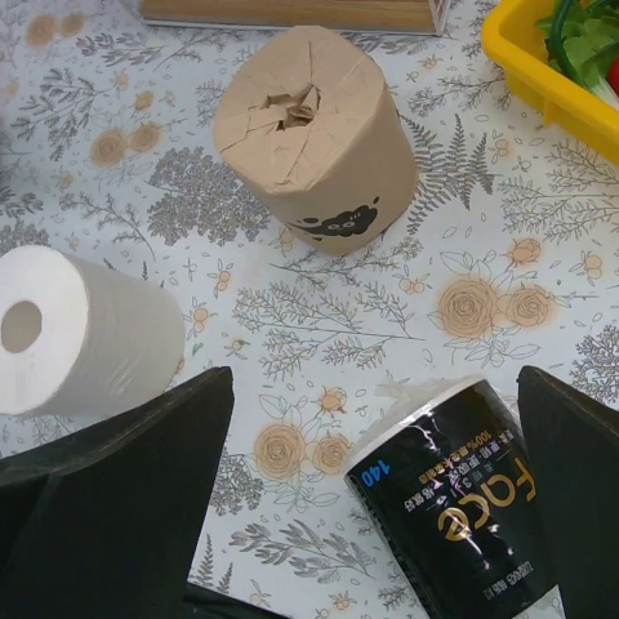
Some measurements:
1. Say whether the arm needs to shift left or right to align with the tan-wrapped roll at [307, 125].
The side of the gripper that the tan-wrapped roll at [307, 125] is on is the left.
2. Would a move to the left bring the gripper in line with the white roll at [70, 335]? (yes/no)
Yes
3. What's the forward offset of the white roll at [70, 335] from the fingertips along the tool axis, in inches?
The approach depth from the fingertips to the white roll at [70, 335] is about 4.3 inches.
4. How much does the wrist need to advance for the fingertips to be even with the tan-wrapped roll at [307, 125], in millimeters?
In the pointing direction, the distance still to close between the jaws and the tan-wrapped roll at [307, 125] is 186 millimeters.
